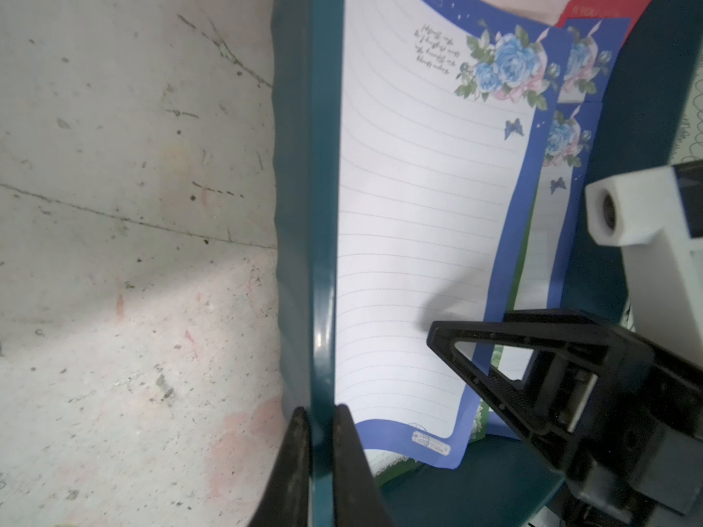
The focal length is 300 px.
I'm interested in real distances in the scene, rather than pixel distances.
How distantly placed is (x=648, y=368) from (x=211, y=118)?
20.4 cm

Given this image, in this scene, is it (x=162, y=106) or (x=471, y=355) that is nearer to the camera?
(x=162, y=106)

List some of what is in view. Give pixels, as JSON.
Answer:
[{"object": "dark teal plastic storage box", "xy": [322, 228]}]

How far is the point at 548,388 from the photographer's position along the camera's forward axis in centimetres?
15.5

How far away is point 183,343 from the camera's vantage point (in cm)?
12.6

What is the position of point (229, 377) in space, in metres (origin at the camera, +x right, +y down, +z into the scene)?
(-0.061, 0.053, 0.143)

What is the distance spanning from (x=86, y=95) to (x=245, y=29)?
0.201ft

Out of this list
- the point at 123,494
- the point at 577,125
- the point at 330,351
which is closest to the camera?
the point at 330,351

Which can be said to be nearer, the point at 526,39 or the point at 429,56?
the point at 429,56

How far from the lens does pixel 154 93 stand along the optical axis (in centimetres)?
9.8

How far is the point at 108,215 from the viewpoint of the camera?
9.9 centimetres

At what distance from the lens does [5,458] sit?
9.8 centimetres

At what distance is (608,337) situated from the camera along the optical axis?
0.454ft

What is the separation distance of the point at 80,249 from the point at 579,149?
28.0cm

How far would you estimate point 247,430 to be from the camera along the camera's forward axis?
0.16m

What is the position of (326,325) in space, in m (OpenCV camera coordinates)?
(-0.007, 0.015, 0.077)

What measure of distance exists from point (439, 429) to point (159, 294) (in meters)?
0.19

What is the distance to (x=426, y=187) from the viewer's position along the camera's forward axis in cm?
16.2
